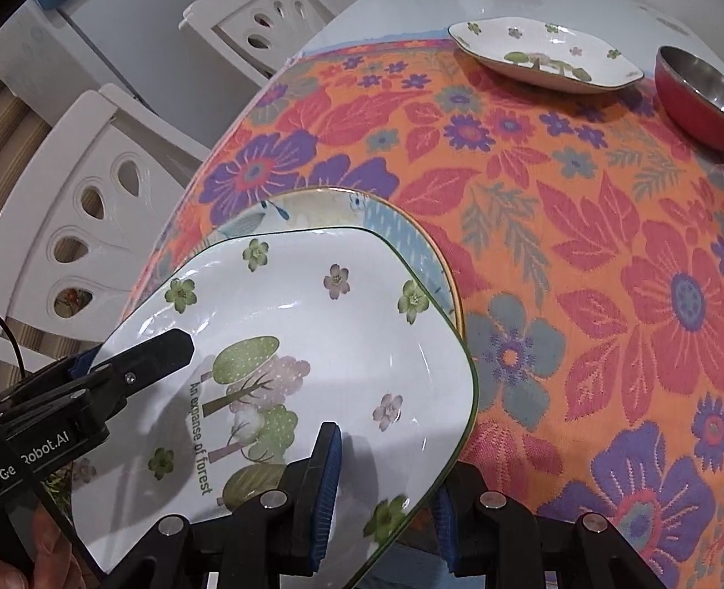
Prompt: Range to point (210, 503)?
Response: 5.1 in

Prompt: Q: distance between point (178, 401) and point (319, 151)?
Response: 8.5 in

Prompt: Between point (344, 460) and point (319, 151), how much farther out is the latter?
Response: 5.7 in

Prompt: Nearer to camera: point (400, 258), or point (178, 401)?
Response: Point (400, 258)

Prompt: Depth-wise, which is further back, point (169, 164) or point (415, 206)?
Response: Point (169, 164)

